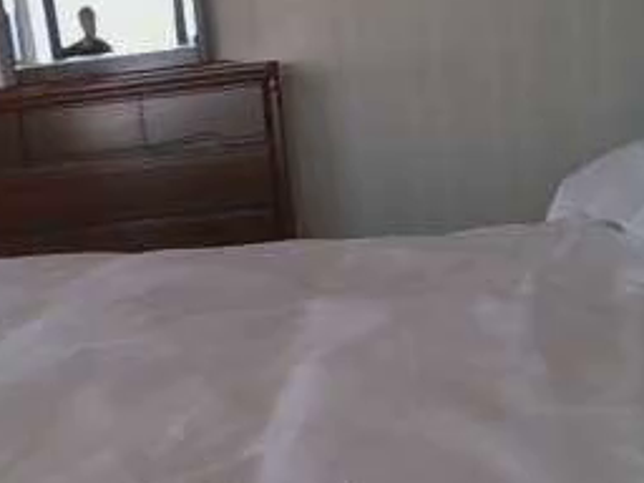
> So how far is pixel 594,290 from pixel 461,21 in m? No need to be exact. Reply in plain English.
About 2.5 m apart.
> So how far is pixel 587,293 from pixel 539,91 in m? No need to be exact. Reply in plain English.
About 2.5 m apart.
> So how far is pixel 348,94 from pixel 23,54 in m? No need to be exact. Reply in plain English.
About 1.1 m apart.
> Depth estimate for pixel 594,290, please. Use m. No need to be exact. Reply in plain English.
The depth is 0.8 m.
